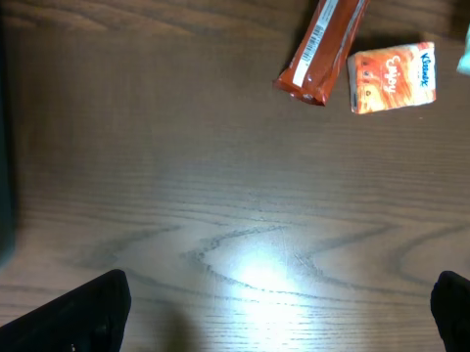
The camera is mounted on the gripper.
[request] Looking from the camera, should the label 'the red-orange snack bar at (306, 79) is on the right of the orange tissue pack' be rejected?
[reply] yes
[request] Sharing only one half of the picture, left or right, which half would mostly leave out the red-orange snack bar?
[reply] left
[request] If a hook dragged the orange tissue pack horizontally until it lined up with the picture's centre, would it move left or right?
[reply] left
